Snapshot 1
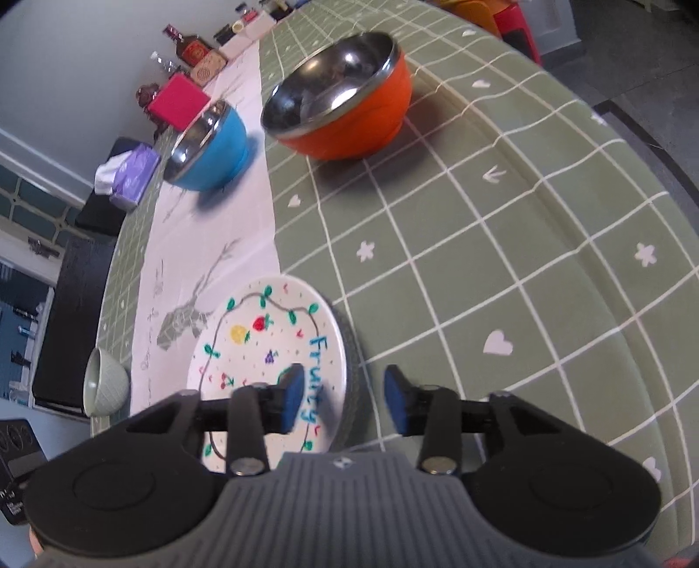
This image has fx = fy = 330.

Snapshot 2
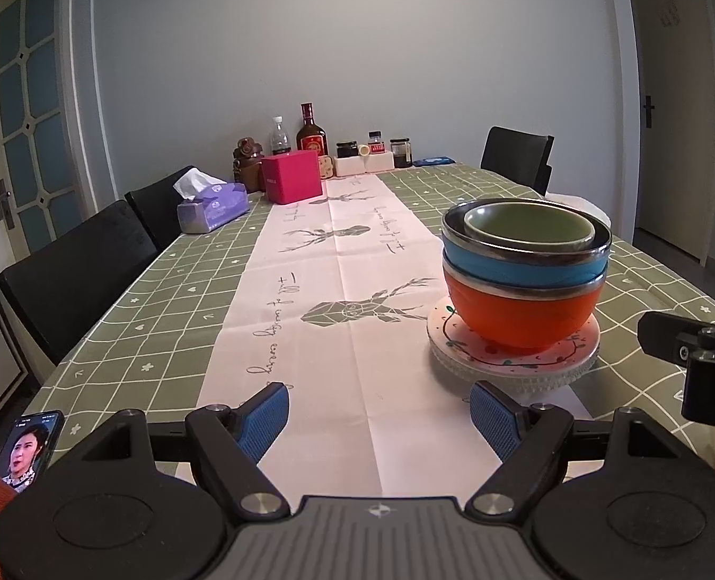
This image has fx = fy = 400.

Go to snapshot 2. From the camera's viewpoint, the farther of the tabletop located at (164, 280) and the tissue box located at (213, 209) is the tissue box.
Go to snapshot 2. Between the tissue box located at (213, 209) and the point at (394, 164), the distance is 650 mm.
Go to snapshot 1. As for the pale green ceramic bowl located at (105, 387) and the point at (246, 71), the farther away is the point at (246, 71).
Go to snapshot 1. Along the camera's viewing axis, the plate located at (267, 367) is 206 mm out.
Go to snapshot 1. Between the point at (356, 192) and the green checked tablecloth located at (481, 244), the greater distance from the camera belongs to the point at (356, 192).
